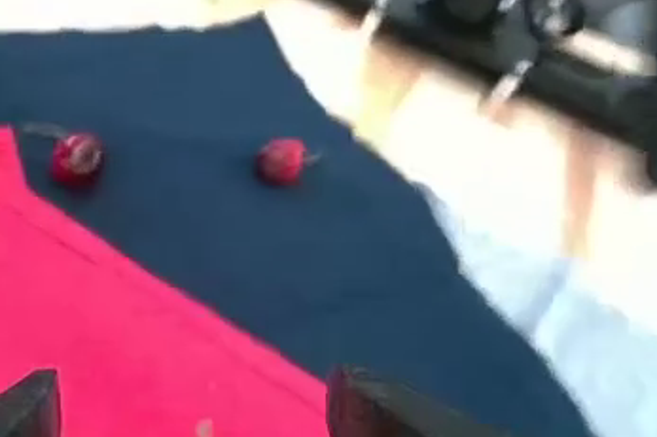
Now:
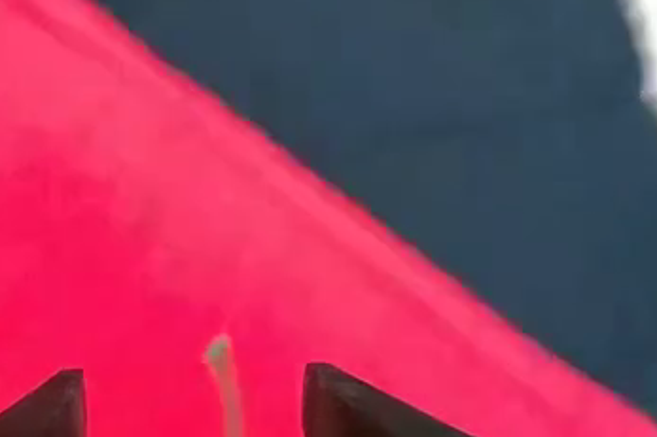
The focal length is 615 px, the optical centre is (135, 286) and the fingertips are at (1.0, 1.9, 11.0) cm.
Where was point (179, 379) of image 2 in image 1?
out of view
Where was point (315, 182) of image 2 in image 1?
[251, 339]
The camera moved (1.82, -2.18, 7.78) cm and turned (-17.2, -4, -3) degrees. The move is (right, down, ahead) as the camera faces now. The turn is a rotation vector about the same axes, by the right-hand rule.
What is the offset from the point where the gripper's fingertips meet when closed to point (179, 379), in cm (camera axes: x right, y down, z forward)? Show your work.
Same point in image 1: out of view, so can't triangulate
Depth by eye ≈ 13.2 cm
Right of the camera = (x − centre x) × depth ÷ focal length = (179 − 135) × 13.2 ÷ 615 = 0.9 cm
Down from the camera = (y − centre y) × depth ÷ focal length = (379 − 286) × 13.2 ÷ 615 = 2.0 cm
Offset = (right, down, depth) − fingertips = (0.9, 2.0, 13.2) − (1.0, 1.9, 11.0) = (-0.1, 0.1, 2.2) cm
Would closing now pinch that exact spot? no
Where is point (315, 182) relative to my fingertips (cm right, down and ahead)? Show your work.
Same point in image 1: (251, 339)
Lens distortion: small
Without the rotation = (251, 339) rotated by (17.2, 4, 3) degrees = (301, 159)
Parallax in y = 159 − 182 = -23 px
Pixels from centre = 159 − 286 = -127 px
Depth = (focal length × move down − pixels from centre × move ahead) ÷ parallax = (615 × (-2.18) − (-127) × 7.78) ÷ (-23) = (-1340.7 − (-988.06)) ÷ (-23) = -352.64 ÷ (-23) = 15.3 cm
Right of the camera = (x − centre x) × depth ÷ focal length = (315 − 135) × 15.3 ÷ 615 = 4.5 cm
Down from the camera = (y − centre y) × depth ÷ focal length = (182 − 286) × 15.3 ÷ 615 = -2.6 cm
Offset = (right, down, depth) − fingertips = (4.5, -2.6, 15.3) − (1.0, 1.9, 11.0) = (3.5, -4.5, 4.3) cm
Would closing now pinch that exact spot? no
